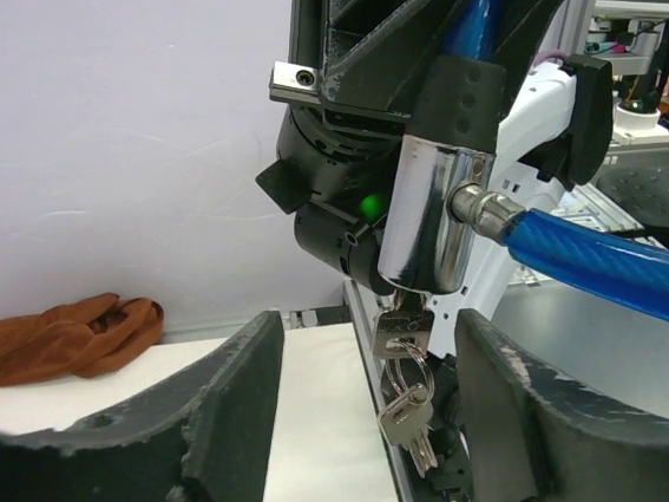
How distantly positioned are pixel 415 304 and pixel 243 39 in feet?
1.766

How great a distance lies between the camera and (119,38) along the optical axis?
583mm

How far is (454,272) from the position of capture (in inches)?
5.47

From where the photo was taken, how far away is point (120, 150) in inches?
25.64

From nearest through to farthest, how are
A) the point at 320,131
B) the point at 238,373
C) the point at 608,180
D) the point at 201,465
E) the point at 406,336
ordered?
the point at 201,465 < the point at 238,373 < the point at 406,336 < the point at 320,131 < the point at 608,180

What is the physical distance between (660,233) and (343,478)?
1049 mm

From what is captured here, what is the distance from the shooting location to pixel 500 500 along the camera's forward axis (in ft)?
0.306

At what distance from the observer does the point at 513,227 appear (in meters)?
0.111

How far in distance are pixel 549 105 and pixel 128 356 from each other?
581 millimetres

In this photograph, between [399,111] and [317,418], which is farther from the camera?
[317,418]

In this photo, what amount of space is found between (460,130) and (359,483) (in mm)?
492

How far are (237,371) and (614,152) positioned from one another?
1333mm

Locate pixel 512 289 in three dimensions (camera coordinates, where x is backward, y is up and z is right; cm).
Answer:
(-79.1, -6.2, 28.5)

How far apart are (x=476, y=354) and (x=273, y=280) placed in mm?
691

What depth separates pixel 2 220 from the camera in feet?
2.223

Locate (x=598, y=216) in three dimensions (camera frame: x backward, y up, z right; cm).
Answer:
(-96.7, 6.8, 52.3)

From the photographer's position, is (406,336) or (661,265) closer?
(661,265)

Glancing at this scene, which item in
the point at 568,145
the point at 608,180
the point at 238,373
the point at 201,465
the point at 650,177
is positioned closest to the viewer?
the point at 201,465

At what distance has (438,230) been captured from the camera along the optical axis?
131mm

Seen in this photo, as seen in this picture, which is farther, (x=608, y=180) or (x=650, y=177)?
(x=650, y=177)

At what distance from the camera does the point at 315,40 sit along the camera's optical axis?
0.599ft

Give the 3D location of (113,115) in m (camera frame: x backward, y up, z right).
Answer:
(-0.627, 0.161, -0.260)

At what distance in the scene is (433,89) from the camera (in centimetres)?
12.8
